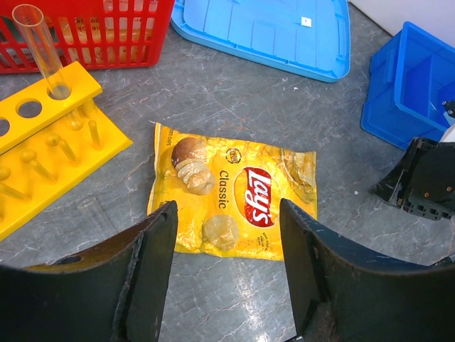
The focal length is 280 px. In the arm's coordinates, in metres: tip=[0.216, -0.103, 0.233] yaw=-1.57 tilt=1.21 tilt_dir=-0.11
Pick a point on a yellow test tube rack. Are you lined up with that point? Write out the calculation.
Yellow test tube rack: at (47, 154)
Spot straight below the gripper: (184, 240)
Gap right in the image ≈ -0.165 m
Gap up in the image ≈ 0.096 m
Image right, in the arm's axes = (cos(yaw), sin(yaw)) = (cos(-1.57), sin(-1.57)) = (0.001, -1.000)
Image up, in the arm's axes = (-sin(yaw), cos(yaw)) = (1.000, 0.001)
Move = gap right × image right + gap up × image up = -0.165 × (0.001, -1.000) + 0.096 × (1.000, 0.001) = (0.096, 0.165) m
Goal = tip + move = (0.216, -0.103) + (0.096, 0.165) = (0.312, 0.062) m
Length of the move = √(0.096² + 0.165²) = 0.191 m
Lined up (within 0.02 m)? 0.191 ≥ 0.02, so no
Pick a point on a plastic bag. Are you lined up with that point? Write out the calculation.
Plastic bag: at (228, 184)
Spot straight below the gripper: (184, 240)
Gap right in the image ≈ 0.056 m
Gap up in the image ≈ 0.074 m
Image right, in the arm's axes = (cos(yaw), sin(yaw)) = (cos(-1.57), sin(-1.57)) = (0.001, -1.000)
Image up, in the arm's axes = (-sin(yaw), cos(yaw)) = (1.000, 0.001)
Move = gap right × image right + gap up × image up = 0.056 × (0.001, -1.000) + 0.074 × (1.000, 0.001) = (0.074, -0.056) m
Goal = tip + move = (0.216, -0.103) + (0.074, -0.056) = (0.290, -0.159) m
Length of the move = √(0.074² + (-0.056)²) = 0.093 m
Lined up (within 0.02 m)? 0.093 ≥ 0.02, so no
